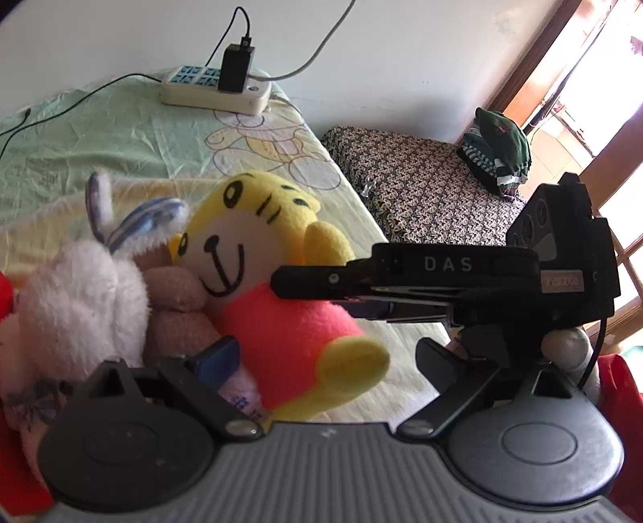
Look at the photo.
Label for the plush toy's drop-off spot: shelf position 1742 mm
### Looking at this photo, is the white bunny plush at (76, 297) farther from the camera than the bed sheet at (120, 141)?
no

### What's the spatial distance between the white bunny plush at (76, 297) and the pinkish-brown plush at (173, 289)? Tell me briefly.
Close to 54 mm.

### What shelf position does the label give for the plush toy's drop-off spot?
1742 mm

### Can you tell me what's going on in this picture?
A black robotic gripper is held in front of a group of plush toys resting on a pale green and cream printed cloth, with a power strip behind them near a white wall.

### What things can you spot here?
Plush toys, a black gripper, a power strip, cables, a printed cloth, a patterned surface, folded dark fabric

